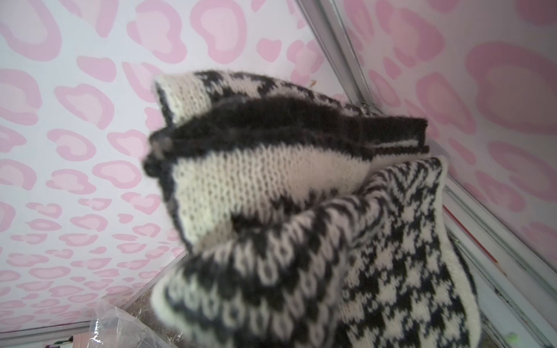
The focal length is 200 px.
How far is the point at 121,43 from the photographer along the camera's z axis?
0.786 ft

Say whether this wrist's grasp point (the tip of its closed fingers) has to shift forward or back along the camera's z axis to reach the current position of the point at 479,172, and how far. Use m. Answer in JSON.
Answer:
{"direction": "forward", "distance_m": 0.131}

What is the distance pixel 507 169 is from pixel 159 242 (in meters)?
0.69

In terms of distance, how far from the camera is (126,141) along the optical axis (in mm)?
328

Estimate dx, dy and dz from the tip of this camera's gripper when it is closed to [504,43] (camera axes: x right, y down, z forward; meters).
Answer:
(0.132, -0.122, 0.018)

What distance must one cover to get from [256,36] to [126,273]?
727mm

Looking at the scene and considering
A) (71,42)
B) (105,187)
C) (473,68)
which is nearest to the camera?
(473,68)

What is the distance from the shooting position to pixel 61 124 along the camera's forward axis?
0.28m

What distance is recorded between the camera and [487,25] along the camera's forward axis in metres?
0.11

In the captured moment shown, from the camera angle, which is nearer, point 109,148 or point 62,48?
point 62,48

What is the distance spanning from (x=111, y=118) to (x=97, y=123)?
0.02 metres

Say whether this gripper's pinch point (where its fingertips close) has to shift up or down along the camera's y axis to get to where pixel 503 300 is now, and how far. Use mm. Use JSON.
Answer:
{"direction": "down", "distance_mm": 74}

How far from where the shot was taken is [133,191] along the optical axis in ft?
1.32

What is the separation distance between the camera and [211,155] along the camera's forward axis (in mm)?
55

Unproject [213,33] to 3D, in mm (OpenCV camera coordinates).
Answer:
(-84, -176, 260)

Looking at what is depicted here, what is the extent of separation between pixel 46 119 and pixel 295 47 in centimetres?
37.1

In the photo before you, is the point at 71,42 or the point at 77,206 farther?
the point at 77,206

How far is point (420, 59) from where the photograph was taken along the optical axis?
0.18 metres

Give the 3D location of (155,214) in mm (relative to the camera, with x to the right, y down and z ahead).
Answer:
(-292, 90, 470)

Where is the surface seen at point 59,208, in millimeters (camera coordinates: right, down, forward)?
(-420, 61, 377)

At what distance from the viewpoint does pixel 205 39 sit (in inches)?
10.35

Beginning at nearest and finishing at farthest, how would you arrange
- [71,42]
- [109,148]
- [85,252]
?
[71,42] < [109,148] < [85,252]

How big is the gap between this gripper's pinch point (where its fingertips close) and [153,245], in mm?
589

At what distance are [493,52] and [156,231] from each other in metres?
0.63

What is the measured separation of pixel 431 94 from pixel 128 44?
36.0 cm

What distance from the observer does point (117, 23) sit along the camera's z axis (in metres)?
0.23

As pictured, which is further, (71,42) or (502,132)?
(71,42)
